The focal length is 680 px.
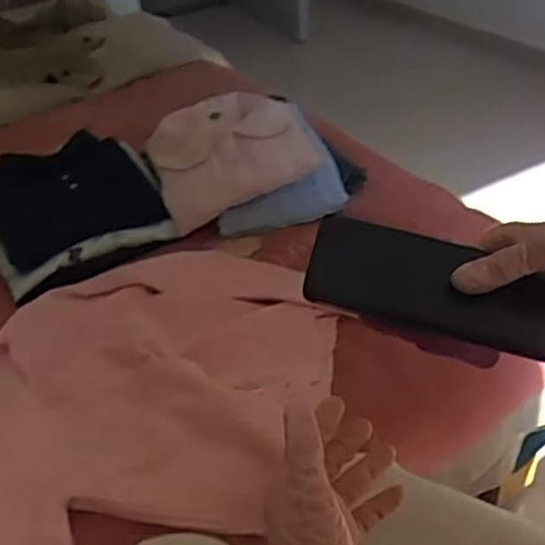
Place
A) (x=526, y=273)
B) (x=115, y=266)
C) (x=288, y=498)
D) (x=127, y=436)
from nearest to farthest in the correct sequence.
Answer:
1. (x=288, y=498)
2. (x=526, y=273)
3. (x=127, y=436)
4. (x=115, y=266)

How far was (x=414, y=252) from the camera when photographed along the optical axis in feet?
1.506

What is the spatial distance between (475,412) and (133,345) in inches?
16.13

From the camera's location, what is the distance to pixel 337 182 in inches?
41.46

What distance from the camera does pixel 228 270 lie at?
934mm

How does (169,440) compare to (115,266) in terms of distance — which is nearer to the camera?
(169,440)

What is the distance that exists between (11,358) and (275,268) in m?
0.352

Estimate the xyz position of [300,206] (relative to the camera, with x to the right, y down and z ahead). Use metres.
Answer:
(0.043, -0.099, 1.021)

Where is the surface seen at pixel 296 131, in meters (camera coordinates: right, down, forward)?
(0.038, -0.227, 1.087)

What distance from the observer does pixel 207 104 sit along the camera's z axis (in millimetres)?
1135

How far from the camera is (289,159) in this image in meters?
1.055

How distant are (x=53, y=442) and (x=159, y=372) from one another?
0.435 feet

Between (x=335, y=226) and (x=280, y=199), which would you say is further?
(x=280, y=199)

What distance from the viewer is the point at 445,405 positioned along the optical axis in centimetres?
78.8

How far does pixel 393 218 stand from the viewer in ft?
3.323

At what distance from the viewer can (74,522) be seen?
2.187ft

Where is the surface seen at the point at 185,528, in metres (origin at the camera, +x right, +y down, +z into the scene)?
(-0.083, 0.245, 0.662)

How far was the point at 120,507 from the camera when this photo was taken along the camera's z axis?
66.6 centimetres

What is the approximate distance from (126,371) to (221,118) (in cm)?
47.5

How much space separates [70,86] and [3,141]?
0.606ft

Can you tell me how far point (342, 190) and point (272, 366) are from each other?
1.201 ft

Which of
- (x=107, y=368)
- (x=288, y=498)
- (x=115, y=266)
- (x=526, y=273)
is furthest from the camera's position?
(x=115, y=266)

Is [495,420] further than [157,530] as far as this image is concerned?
Yes
